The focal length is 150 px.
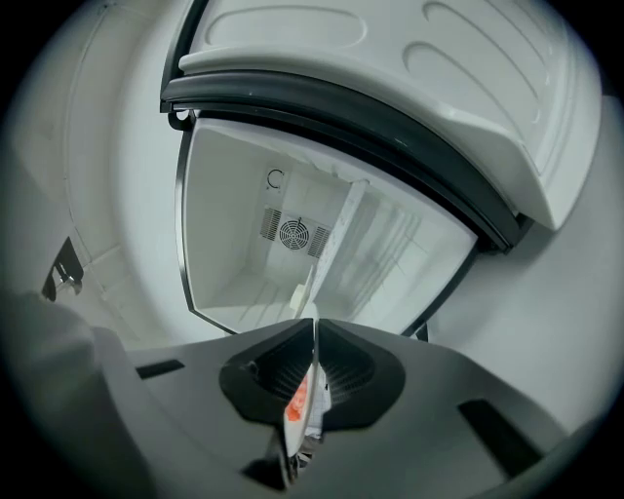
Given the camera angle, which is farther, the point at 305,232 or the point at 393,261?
the point at 305,232

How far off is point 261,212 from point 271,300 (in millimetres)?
244

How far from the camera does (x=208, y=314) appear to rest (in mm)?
280

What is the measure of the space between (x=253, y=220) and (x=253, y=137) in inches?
10.51

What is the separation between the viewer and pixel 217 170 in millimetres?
197

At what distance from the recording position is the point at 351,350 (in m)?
0.07

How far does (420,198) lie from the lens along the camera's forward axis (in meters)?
0.14

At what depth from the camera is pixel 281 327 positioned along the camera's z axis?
9.1 centimetres

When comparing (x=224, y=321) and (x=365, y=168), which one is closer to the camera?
(x=365, y=168)

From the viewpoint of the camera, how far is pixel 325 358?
0.10 m

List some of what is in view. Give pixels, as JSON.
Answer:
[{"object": "plate", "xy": [302, 400]}]

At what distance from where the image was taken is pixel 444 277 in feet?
0.60

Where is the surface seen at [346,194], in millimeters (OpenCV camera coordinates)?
(72, -131, 340)

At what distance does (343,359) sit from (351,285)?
1.249 ft

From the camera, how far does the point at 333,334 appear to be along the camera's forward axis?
0.09 m

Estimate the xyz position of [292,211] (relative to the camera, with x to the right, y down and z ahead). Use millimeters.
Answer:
(-64, -95, 372)

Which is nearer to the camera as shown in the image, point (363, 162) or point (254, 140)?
point (363, 162)

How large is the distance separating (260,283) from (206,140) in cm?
38.1
